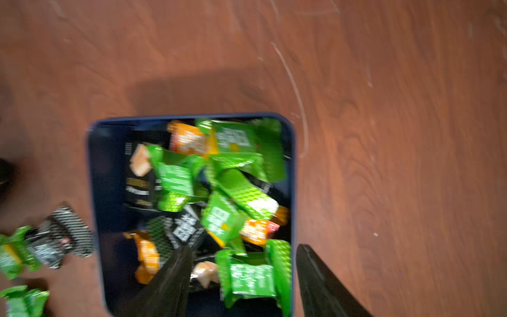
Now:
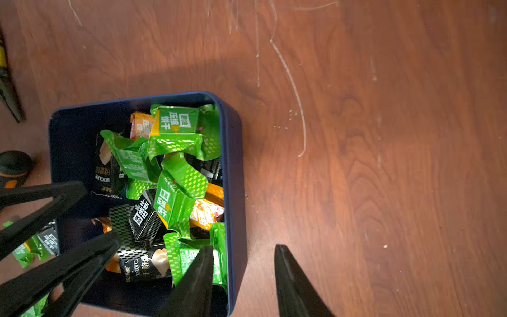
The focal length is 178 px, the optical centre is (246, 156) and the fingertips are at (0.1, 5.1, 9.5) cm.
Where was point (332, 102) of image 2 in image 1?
[331, 106]
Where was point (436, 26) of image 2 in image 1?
[423, 38]
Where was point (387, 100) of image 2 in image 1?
[380, 105]
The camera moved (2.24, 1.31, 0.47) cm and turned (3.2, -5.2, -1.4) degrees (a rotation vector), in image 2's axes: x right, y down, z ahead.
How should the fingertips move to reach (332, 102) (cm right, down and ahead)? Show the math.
In image 1: (331, 106)
Lens distortion: small
Without the rotation = (331, 106) rotated by (-3.2, 5.2, 1.4) degrees = (352, 117)
Disparity in x = 352 − 332 = 20 px
Pixels from centre = 352 − 246 = 106 px
Depth = (focal length × move right − pixels from centre × move ahead) / disparity = (178 × 2.24 − 106 × 0.47) / 20 = (398.72 − 49.82) / 20 = 348.9 / 20 = 17.4 cm
Right of the camera ≈ 8.4 cm
Down from the camera ≈ -4.9 cm
Offset = (right, down, depth) − fingertips = (8.4, -4.9, 17.4) − (0.1, 5.1, 9.5) = (8.3, -10.0, 7.9) cm
Between the fingers? no
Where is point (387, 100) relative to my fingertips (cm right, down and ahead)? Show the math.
In image 1: (380, 105)
Lens distortion: small
Without the rotation = (380, 105) rotated by (-3.2, 5.2, 1.4) degrees = (406, 116)
Disparity in x = 406 − 387 = 19 px
Pixels from centre = 406 − 246 = 160 px
Depth = (focal length × move right − pixels from centre × move ahead) / disparity = (178 × 2.24 − 160 × 0.47) / 19 = (398.72 − 75.2) / 19 = 323.52 / 19 = 17.0 cm
Right of the camera ≈ 13.5 cm
Down from the camera ≈ -5.0 cm
Offset = (right, down, depth) − fingertips = (13.5, -5.0, 17.0) − (0.1, 5.1, 9.5) = (13.4, -10.1, 7.5) cm
Between the fingers? no
